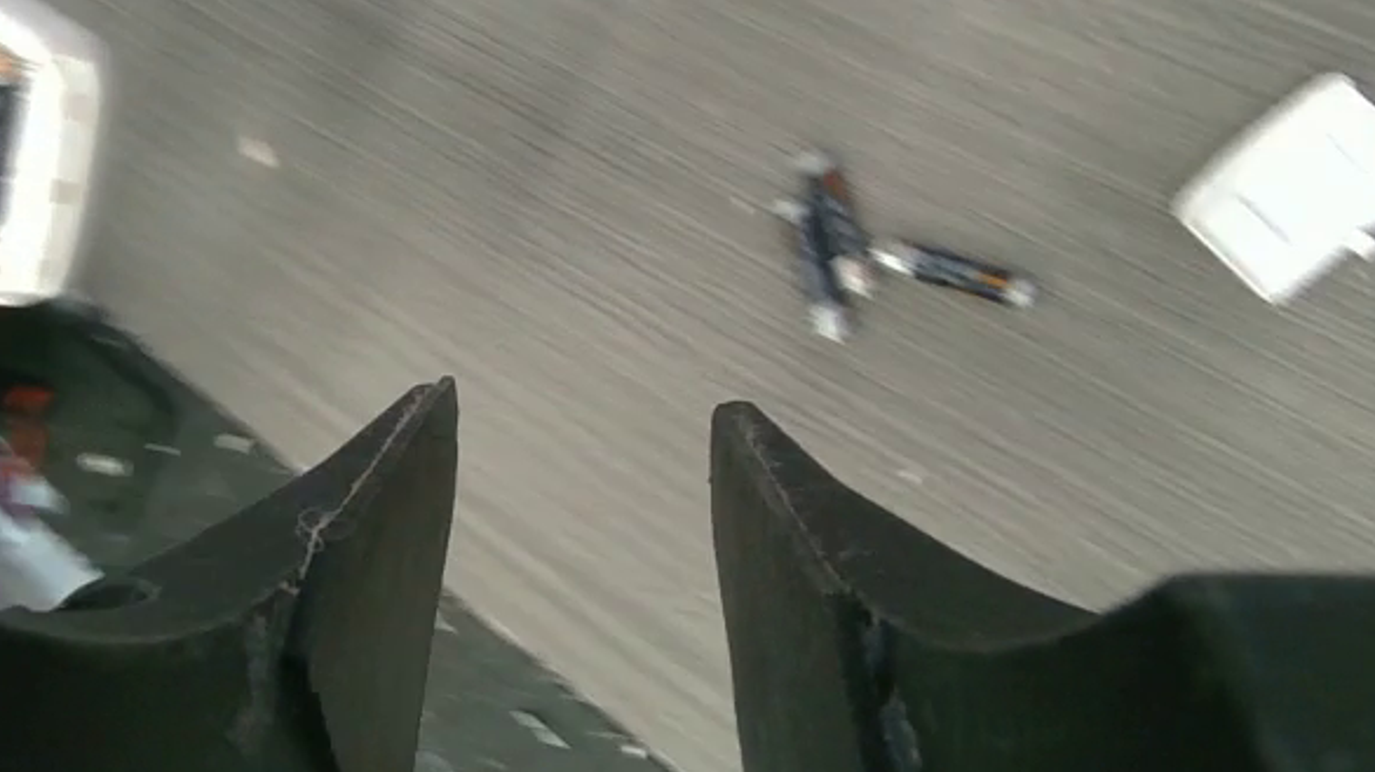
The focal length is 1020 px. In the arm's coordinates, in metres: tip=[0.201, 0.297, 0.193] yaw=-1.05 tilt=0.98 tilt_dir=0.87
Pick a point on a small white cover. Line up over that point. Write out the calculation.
Small white cover: at (1308, 184)
Spot straight below the gripper: (853, 365)
Error right in the image ≈ 0.115 m
Error up in the image ≈ 0.048 m
Image right, in the arm's axes = (cos(yaw), sin(yaw)) = (cos(-1.05), sin(-1.05)) = (0.498, -0.867)
Image up, in the arm's axes = (-sin(yaw), cos(yaw)) = (0.867, 0.498)
Move = error right × image right + error up × image up = 0.115 × (0.498, -0.867) + 0.048 × (0.867, 0.498) = (0.099, -0.076) m
Target = tip + move = (0.201, 0.297) + (0.099, -0.076) = (0.300, 0.221) m
Length of the move = √(0.099² + (-0.076)²) = 0.125 m
Lined up before the move (within 0.02 m)? 0.125 ≥ 0.02, so no
